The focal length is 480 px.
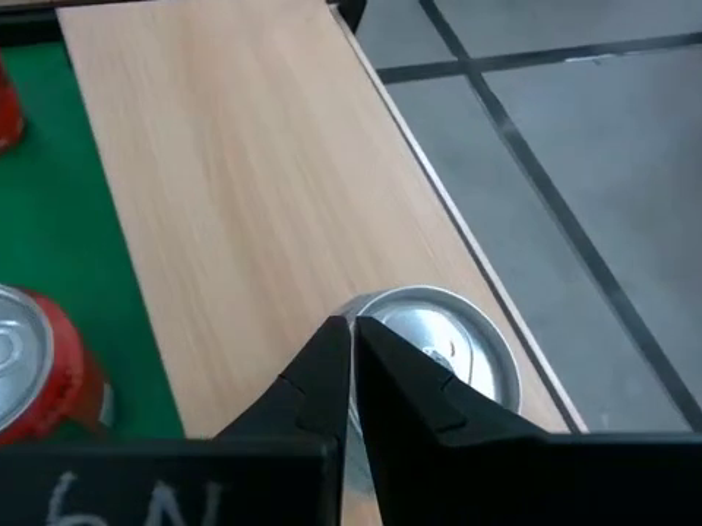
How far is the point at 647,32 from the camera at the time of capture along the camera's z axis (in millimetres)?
2171

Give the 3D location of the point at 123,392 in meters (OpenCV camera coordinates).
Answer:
(-0.127, 0.072, 0.256)

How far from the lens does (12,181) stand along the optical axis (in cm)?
28.3

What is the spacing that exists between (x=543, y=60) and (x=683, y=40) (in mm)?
867

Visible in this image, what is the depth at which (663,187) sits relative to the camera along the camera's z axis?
173.4 cm

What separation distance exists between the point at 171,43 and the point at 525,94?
5.528 feet

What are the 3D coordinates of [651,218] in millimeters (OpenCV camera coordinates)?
(998, -149, 1650)

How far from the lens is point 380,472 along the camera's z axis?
0.086m

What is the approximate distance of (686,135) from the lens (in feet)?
6.266

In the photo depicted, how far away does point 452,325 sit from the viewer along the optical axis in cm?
14.3

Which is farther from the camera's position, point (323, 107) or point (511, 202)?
point (511, 202)

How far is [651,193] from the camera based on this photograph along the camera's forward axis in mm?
1705

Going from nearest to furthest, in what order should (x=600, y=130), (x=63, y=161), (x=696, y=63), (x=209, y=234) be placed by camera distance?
1. (x=209, y=234)
2. (x=63, y=161)
3. (x=600, y=130)
4. (x=696, y=63)

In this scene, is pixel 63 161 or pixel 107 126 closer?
pixel 107 126

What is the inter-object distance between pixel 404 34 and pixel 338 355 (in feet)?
6.040

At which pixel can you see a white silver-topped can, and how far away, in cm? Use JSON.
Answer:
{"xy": [457, 344], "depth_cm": 14.0}

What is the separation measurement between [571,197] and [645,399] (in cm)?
63.6

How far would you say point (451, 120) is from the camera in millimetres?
1586
